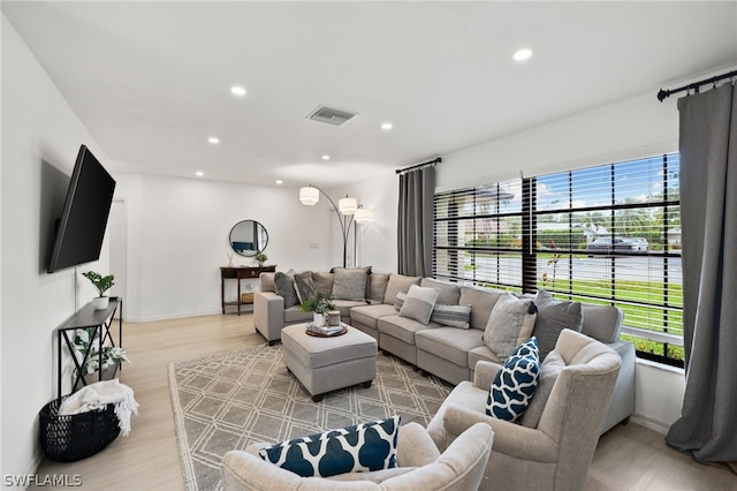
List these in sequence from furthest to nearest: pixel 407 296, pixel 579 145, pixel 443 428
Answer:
pixel 407 296, pixel 579 145, pixel 443 428

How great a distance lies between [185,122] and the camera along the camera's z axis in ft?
10.5

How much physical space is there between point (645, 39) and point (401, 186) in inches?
131

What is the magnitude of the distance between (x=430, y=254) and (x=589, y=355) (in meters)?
2.99

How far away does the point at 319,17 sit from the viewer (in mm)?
1722

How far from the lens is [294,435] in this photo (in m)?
2.37

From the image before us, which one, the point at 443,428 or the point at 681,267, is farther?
the point at 681,267

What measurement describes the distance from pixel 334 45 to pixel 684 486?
3280 millimetres

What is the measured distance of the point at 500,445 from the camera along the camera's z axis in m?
1.48

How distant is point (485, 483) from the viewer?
5.08ft

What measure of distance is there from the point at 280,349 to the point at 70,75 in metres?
3.27

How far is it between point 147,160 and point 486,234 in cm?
475

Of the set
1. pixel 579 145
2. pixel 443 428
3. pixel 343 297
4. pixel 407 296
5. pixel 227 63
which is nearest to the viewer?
pixel 443 428

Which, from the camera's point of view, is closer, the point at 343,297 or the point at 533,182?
the point at 533,182

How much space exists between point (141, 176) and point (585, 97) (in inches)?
248

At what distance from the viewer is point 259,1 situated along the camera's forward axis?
161 cm

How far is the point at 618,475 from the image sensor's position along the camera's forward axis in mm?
1973

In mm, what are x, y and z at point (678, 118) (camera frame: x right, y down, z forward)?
(2267, -929, 2396)

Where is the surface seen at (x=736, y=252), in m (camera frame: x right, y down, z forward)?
(2.28, 0.05, 2.04)

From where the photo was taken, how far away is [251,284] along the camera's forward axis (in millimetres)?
6520

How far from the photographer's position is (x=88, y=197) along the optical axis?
2551 millimetres

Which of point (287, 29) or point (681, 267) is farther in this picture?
point (681, 267)

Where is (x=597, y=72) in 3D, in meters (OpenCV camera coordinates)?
(1.59, -1.20, 2.28)
